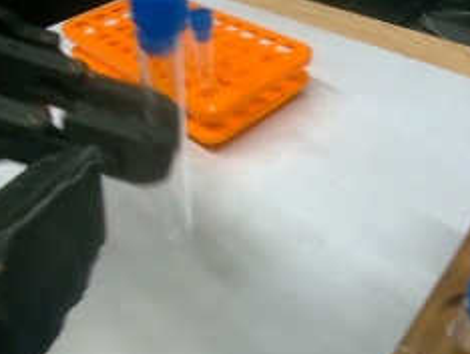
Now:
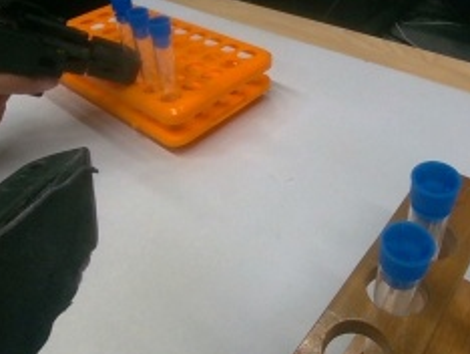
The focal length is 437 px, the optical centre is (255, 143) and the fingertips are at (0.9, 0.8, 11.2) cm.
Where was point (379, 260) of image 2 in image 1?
[468, 297]
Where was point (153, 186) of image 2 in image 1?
[189, 185]
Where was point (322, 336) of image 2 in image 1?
out of view
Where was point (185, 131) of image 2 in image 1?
[222, 128]
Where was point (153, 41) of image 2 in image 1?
[193, 34]
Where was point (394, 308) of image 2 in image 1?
out of view
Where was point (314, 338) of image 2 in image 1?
out of view
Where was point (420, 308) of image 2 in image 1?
out of view
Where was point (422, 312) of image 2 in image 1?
out of view
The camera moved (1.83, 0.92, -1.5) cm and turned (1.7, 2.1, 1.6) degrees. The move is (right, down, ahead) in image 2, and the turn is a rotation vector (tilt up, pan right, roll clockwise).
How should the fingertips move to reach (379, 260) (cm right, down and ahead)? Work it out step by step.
Same point in image 1: (468, 297)
Lens distortion: small
With the camera's turn undone = (468, 297) rotated by (-1.7, -2.1, -1.6) degrees = (455, 303)
Shift in x = 455 - 379 = 76 px
Pixels from centre = 455 - 255 = 200 px
Depth = (focal length * move right - pixels from centre * move ahead) / shift = (437 * 1.83 - 200 * (-1.5)) / 76 = (799.71 - (-300)) / 76 = 1099.71 / 76 = 14.5 cm
Right of the camera = (x - centre x) * depth / focal length = (379 - 255) * 14.5 / 437 = 4.1 cm
Down from the camera = (y - centre y) * depth / focal length = (260 - 143) * 14.5 / 437 = 3.9 cm
From the fingertips = (right, down, depth) - fingertips = (4.1, 3.9, 14.5) - (0.9, 0.8, 11.2) = (3.2, 3.1, 3.3) cm
Would closing now pinch that exact spot? no
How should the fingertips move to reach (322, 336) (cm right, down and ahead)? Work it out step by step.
Same point in image 1: out of view, so can't triangulate
Depth by eye ≈ 14.9 cm
Right of the camera = (x - centre x) * depth / focal length = (322 - 255) * 14.9 / 437 = 2.3 cm
Down from the camera = (y - centre y) * depth / focal length = (336 - 143) * 14.9 / 437 = 6.6 cm
From the fingertips = (right, down, depth) - fingertips = (2.3, 6.6, 14.9) - (0.9, 0.8, 11.2) = (1.4, 5.8, 3.7) cm
Would closing now pinch that exact spot? no
